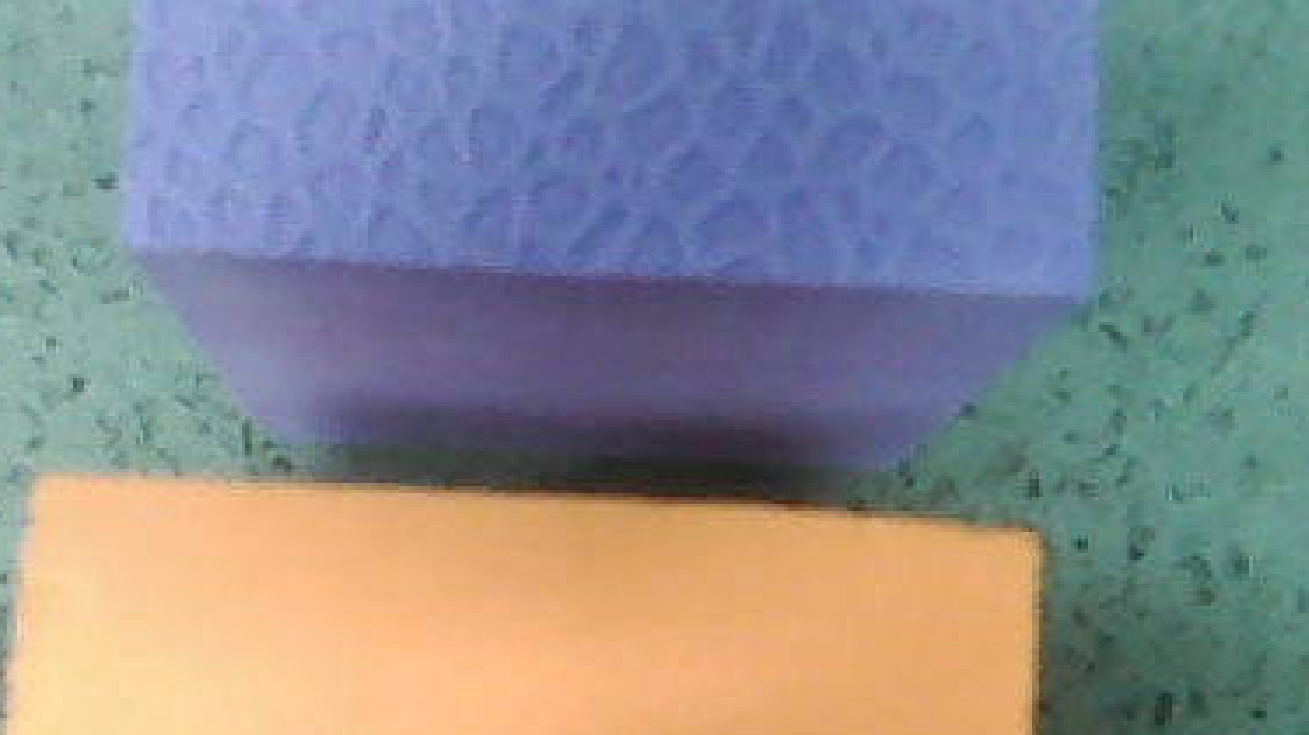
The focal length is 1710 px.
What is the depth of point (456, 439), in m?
0.158
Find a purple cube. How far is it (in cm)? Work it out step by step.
Position in the image: (614, 57)
Endpoints: (131, 106), (1097, 106)
Size in the image = 1097 − 131 = 966 px
Physical size ≈ 6.0 cm
Distance = focal length × physical size / size in the image = 1710 × 6.0 / 966 = 10.6 cm
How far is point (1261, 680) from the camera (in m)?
0.159
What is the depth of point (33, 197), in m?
0.170
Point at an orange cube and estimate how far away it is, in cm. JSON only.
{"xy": [512, 687], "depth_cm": 10.0}
